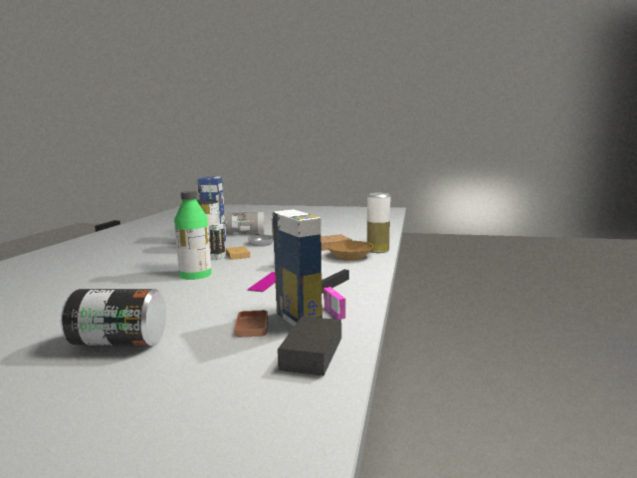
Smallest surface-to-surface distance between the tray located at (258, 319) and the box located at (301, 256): 1.7 cm
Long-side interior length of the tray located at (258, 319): 6.5 cm
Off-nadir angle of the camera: 77°
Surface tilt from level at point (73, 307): 48°
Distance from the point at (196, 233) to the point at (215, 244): 14.5 cm
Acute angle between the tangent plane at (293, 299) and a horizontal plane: 90°
